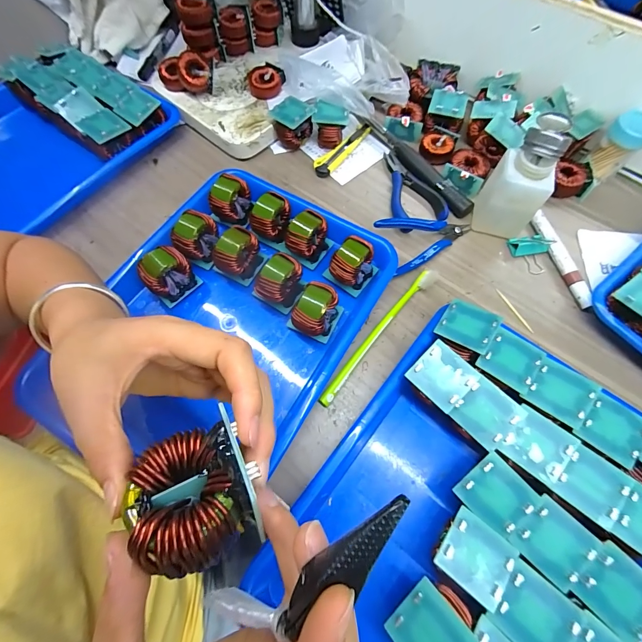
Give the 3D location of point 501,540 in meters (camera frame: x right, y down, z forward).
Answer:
(0.132, 0.159, 0.238)

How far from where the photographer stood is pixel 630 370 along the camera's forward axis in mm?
342

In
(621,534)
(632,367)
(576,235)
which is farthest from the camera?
(576,235)

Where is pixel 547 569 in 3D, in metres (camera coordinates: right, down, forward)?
(0.161, 0.177, 0.232)

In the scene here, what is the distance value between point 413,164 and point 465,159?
6.4 centimetres

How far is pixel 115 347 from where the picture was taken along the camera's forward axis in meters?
0.149

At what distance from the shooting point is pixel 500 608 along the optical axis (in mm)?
220

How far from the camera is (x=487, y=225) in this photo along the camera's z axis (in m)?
0.393

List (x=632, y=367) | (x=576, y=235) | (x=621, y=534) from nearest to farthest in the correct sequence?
(x=621, y=534) → (x=632, y=367) → (x=576, y=235)

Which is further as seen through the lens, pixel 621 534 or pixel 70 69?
pixel 70 69

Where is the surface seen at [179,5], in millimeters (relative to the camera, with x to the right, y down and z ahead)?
(-185, -415, 428)

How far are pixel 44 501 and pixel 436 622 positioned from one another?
10.32 inches

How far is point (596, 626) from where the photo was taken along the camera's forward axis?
0.216 metres

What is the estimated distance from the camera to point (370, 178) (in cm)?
43.7

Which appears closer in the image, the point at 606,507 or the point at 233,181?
the point at 606,507

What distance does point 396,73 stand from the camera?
0.432 meters

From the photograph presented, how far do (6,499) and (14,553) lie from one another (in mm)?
29

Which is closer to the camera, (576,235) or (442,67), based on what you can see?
(576,235)

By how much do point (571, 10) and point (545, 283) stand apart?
31.0cm

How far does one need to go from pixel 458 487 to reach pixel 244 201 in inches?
14.13

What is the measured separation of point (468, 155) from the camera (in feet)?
1.390

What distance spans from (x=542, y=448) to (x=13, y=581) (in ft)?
1.156

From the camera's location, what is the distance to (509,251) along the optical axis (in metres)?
0.393
